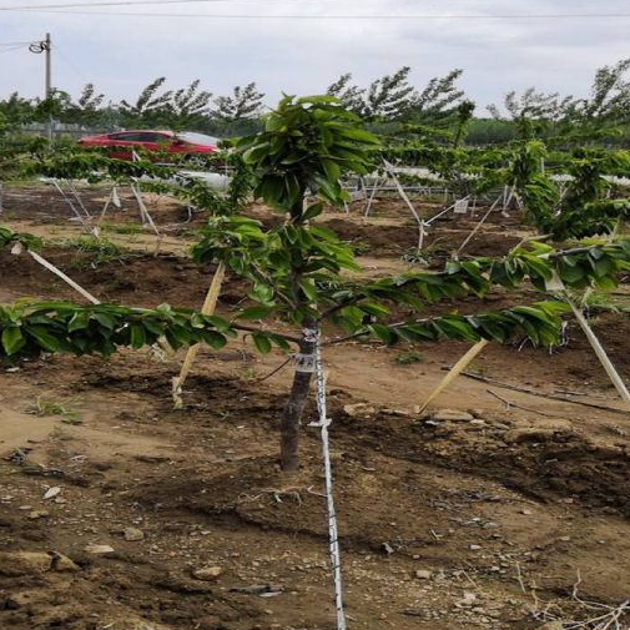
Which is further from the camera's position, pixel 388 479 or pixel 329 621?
pixel 388 479

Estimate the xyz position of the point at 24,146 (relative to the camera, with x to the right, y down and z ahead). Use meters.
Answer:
(-4.04, -2.34, 11.50)

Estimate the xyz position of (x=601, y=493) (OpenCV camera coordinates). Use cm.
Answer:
(137, 85, 397)

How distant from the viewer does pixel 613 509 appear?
151 inches

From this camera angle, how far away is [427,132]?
51.3 feet

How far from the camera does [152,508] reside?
143 inches

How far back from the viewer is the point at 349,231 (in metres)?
12.8

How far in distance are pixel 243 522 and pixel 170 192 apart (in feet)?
28.2

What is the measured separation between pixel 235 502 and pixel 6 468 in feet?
4.11

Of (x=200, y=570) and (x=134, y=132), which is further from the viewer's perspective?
(x=134, y=132)

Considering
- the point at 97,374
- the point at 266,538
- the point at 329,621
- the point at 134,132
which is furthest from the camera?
the point at 134,132

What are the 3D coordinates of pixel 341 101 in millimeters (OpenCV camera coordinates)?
(91, -740, 2886)

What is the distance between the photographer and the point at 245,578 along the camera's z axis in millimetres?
3064

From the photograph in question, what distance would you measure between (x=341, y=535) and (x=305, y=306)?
37.4 inches

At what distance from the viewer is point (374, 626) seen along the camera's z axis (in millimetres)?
2777

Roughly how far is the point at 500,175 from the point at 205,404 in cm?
629

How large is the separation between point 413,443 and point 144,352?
2.39 metres

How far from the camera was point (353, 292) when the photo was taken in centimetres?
340

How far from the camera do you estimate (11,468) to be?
13.3 feet

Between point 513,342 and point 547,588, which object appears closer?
point 547,588

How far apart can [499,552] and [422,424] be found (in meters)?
1.33

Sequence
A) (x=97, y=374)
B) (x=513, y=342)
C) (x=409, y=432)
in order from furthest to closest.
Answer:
(x=513, y=342) > (x=97, y=374) > (x=409, y=432)

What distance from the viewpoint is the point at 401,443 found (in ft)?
14.6
